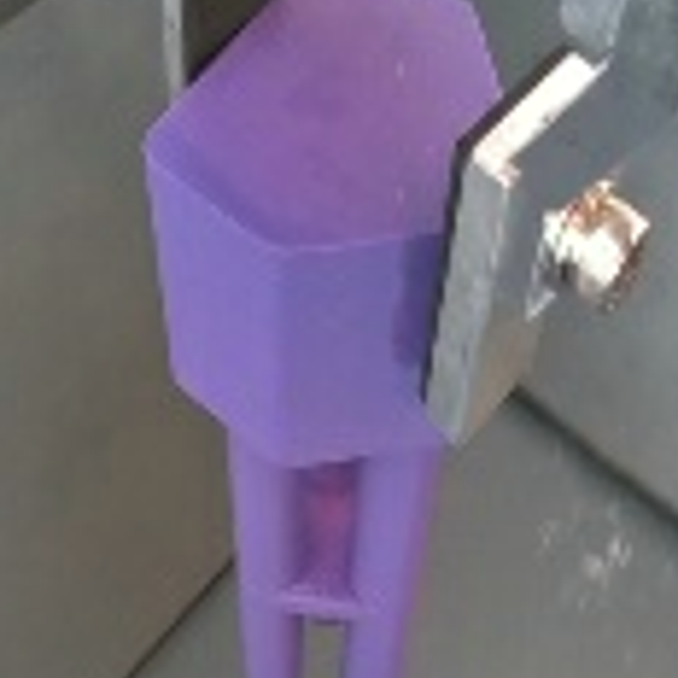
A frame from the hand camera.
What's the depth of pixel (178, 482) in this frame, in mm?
Roughly 420 millimetres
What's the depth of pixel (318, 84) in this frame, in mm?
Roughly 148 millimetres
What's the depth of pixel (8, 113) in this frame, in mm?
Roughly 383 millimetres
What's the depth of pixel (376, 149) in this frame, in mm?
Roughly 141 millimetres
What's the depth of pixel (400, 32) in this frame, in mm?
Roughly 156 millimetres
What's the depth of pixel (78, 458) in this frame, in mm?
Roughly 392 millimetres
